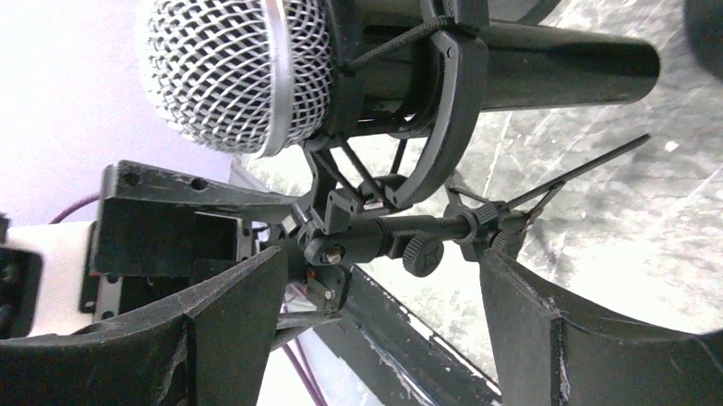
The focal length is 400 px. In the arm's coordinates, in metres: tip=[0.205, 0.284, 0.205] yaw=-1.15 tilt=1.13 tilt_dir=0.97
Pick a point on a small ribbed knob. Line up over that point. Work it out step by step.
Small ribbed knob: at (422, 256)
Spot straight below the gripper: (597, 232)
Gap right in the picture: about -0.021 m
Gap up in the picture: about -0.006 m
Picture right, in the arm's axes = (cos(yaw), sin(yaw)) = (cos(-1.15), sin(-1.15)) = (0.408, -0.913)
Picture up, in the arm's axes = (-sin(yaw), cos(yaw)) = (0.913, 0.408)
Move = gap right * picture right + gap up * picture up = -0.021 * (0.408, -0.913) + (-0.006) * (0.913, 0.408) = (-0.014, 0.017) m
New position = tip + move = (0.205, 0.284) + (-0.014, 0.017) = (0.191, 0.301) m
Length of the move = sqrt((-0.014)^2 + 0.017^2) = 0.022 m
Lined up before moving (within 0.02 m)? 0.022 >= 0.02, so no
